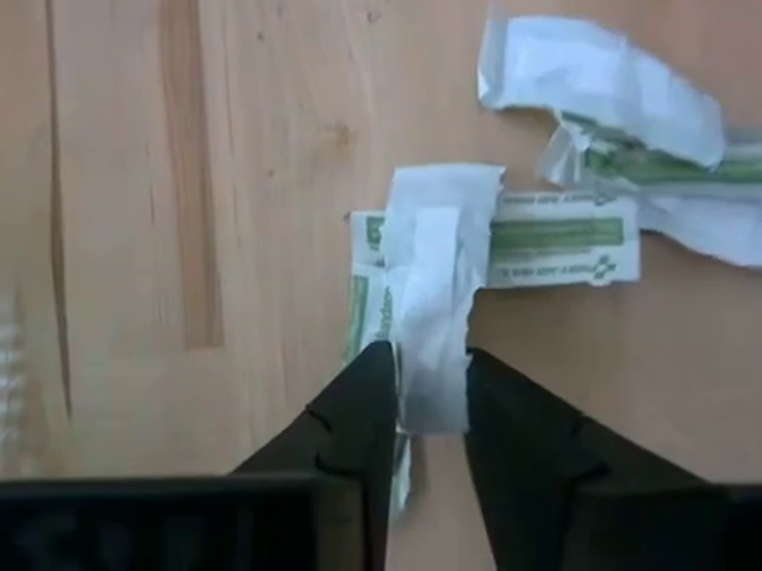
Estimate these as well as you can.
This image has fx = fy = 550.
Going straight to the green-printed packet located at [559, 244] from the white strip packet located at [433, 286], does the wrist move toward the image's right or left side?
right
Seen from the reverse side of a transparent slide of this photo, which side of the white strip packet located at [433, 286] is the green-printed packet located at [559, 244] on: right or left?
left
